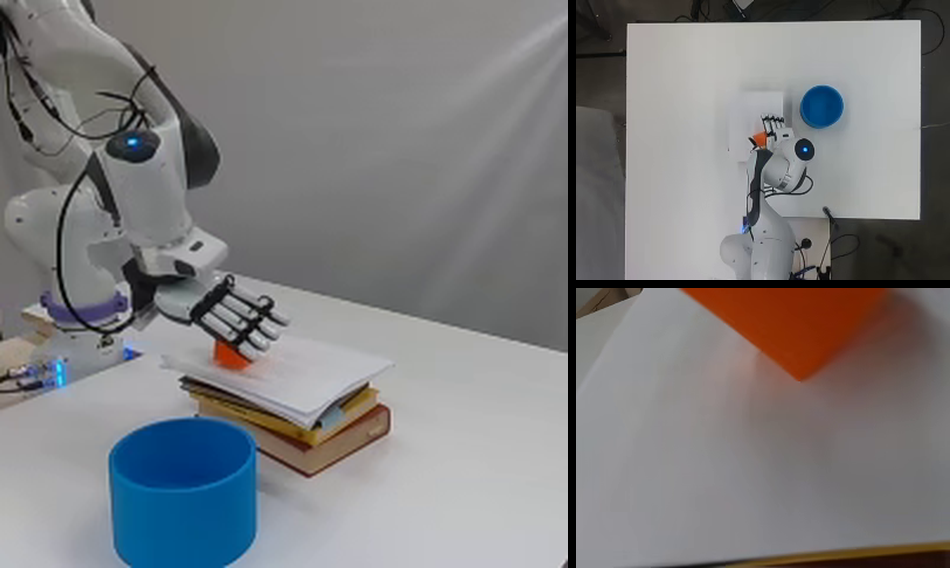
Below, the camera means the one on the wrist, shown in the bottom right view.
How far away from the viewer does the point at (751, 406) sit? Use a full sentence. The depth of the point at (751, 406) is 11.9 inches.
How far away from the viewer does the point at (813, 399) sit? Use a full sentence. The depth of the point at (813, 399) is 10.9 inches.
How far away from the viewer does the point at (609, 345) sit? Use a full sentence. The depth of the point at (609, 345) is 21.1 inches.
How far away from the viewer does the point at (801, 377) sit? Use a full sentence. The depth of the point at (801, 377) is 11.8 inches.
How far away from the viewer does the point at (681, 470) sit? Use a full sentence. The depth of the point at (681, 470) is 11.1 inches.
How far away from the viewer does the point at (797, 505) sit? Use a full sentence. The depth of the point at (797, 505) is 8.6 inches.
